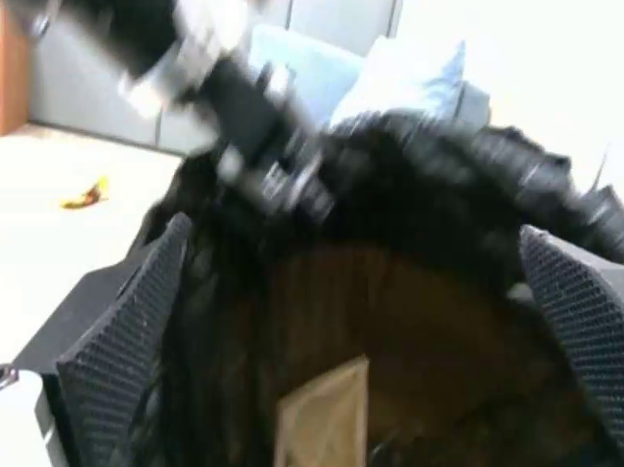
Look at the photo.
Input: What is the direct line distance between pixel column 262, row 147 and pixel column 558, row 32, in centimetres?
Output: About 127.6 cm
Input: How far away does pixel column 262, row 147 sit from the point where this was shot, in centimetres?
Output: About 18.7 cm
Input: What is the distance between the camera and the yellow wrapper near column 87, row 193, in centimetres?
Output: About 123.5 cm
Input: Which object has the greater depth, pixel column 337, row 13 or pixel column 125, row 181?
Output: Pixel column 337, row 13
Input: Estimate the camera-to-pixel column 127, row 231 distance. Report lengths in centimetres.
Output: About 105.5 cm
